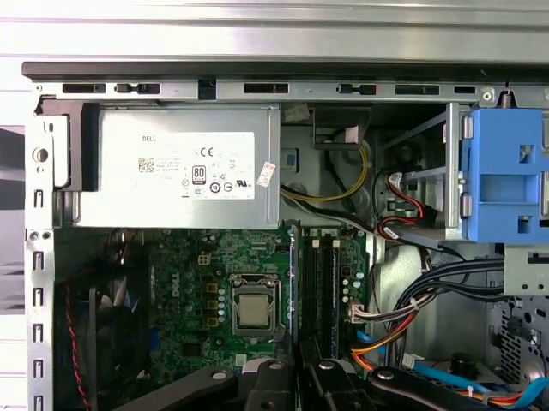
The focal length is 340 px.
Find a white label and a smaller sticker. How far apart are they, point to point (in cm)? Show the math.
White label: pixel (197, 166), depth: about 21.7 cm
Smaller sticker: pixel (266, 175), depth: about 21.7 cm
Offset across the image: about 4.4 cm
Depth offset = 21.7 - 21.7 = 0.0 cm
Total distance = sqrt(offset across the image^2 + depth offset^2) = sqrt(4.4^2 + 0.0^2) = 4.4 cm
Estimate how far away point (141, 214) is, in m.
0.219
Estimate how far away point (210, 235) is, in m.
0.361
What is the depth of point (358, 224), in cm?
35.2
